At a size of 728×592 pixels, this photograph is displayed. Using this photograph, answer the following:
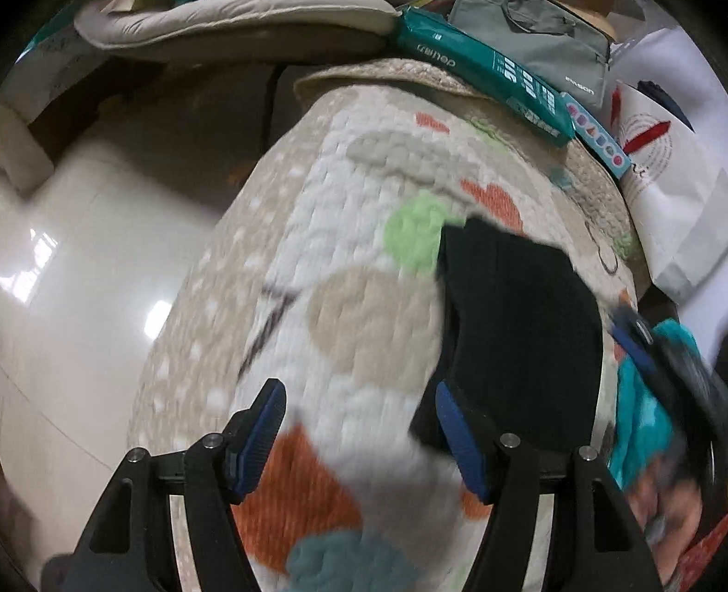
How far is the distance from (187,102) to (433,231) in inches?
36.60

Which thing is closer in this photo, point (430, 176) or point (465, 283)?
point (465, 283)

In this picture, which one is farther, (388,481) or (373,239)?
(373,239)

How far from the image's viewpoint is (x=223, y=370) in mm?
150

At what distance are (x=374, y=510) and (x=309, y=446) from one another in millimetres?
58

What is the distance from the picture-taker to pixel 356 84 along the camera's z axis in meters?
0.296

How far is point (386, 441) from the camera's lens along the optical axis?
0.502ft

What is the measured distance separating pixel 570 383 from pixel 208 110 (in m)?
1.013

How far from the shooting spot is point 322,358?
161mm

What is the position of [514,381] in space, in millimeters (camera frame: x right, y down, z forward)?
(101, 56, 165)

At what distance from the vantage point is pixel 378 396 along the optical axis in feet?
0.529

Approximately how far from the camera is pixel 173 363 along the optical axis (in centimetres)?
15.7

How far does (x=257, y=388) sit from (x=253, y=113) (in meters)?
0.858

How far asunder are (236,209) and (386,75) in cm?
27.4

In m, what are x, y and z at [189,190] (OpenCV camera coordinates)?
(-0.401, -0.249, 0.535)

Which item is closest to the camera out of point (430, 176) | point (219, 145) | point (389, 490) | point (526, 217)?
point (389, 490)

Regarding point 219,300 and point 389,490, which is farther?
point 219,300

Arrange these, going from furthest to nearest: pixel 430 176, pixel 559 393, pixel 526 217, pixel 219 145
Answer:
pixel 219 145 > pixel 526 217 > pixel 430 176 > pixel 559 393

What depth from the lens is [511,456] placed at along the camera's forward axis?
0.199ft

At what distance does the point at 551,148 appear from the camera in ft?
1.207

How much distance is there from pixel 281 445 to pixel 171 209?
1.966 ft

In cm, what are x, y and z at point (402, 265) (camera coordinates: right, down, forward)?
(2.7, -2.2, 20.0)

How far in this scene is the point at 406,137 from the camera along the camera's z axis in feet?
0.855
